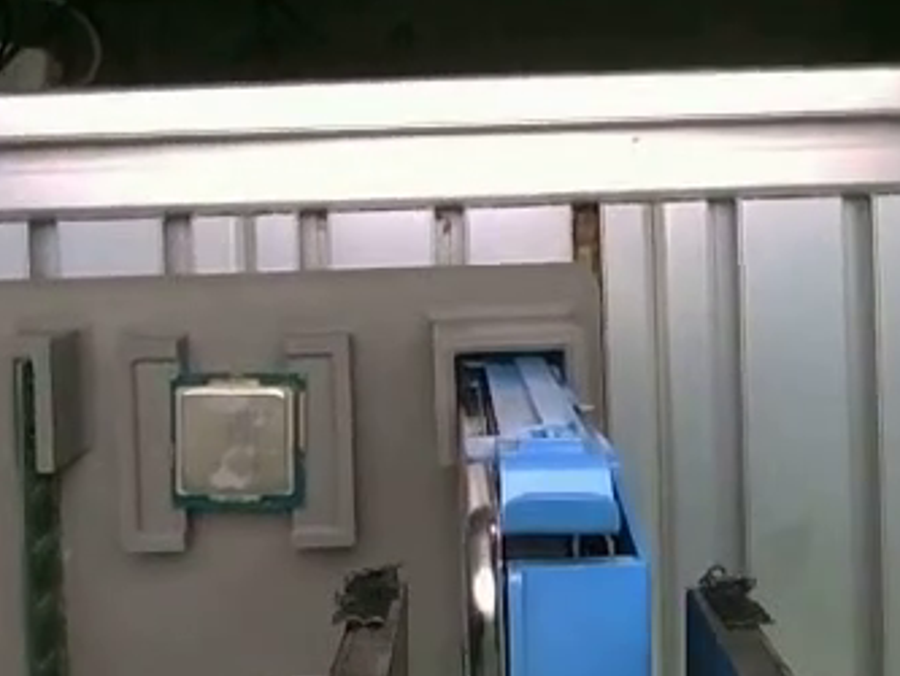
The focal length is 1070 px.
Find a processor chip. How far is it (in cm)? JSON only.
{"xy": [236, 423], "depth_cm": 28.9}
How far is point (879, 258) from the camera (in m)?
0.309
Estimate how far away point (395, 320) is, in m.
0.302
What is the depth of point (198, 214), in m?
0.309
